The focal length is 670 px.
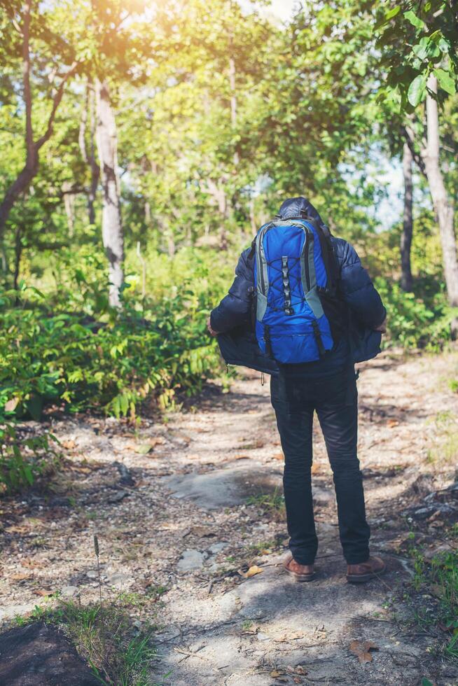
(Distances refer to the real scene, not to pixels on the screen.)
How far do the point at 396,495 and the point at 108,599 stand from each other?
2.32 meters

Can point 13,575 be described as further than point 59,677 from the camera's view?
Yes

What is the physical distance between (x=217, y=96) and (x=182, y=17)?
36.2 ft

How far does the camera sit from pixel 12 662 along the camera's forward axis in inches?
107

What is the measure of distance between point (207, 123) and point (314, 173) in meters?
3.85

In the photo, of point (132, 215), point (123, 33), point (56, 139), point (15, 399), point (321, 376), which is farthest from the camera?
point (132, 215)

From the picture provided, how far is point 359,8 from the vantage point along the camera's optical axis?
33.7 ft

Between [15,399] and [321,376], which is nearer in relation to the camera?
[321,376]

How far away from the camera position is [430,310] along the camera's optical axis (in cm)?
1159

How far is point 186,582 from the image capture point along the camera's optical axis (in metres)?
3.79

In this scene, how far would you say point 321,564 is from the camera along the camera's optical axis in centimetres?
375

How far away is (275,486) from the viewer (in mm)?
5172

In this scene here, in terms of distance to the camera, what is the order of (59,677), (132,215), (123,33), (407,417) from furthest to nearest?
(132,215) > (123,33) > (407,417) > (59,677)

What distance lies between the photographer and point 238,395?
8.63 metres

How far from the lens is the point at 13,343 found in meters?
6.00

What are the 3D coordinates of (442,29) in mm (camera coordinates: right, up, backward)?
(1025, 1510, -3201)

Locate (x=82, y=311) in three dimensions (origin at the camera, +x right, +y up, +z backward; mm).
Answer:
(-1818, 386, -8250)

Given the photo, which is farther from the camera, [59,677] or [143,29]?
[143,29]

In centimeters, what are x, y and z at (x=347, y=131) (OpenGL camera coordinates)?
(231, 413, -1298)

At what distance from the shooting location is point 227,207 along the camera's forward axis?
58.7 ft

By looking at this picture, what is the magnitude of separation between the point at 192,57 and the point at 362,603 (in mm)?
15650

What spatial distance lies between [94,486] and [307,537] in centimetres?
223

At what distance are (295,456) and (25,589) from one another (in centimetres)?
162
